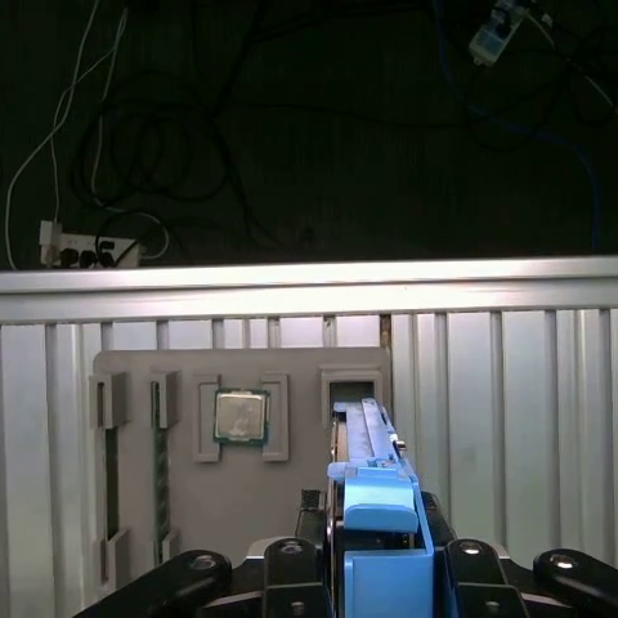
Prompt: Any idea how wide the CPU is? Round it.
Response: 4 cm

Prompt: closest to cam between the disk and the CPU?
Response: the disk

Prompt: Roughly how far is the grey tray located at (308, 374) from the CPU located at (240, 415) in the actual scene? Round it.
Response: 5 cm

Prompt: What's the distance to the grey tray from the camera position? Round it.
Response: 35 cm

